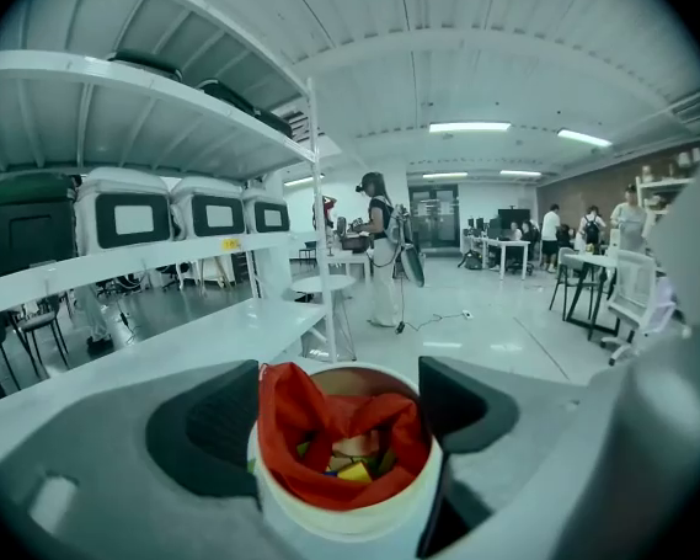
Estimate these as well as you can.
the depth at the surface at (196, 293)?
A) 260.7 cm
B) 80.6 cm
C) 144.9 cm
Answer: A) 260.7 cm
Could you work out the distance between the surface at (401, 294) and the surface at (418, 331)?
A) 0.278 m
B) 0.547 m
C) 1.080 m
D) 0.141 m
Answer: C) 1.080 m
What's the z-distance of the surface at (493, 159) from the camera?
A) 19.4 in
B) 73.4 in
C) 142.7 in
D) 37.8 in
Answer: C) 142.7 in
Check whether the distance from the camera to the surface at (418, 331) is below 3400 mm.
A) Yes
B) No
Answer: A) Yes
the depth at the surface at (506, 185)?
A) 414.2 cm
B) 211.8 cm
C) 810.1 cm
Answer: A) 414.2 cm
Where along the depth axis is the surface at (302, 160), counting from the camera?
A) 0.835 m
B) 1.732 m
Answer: A) 0.835 m
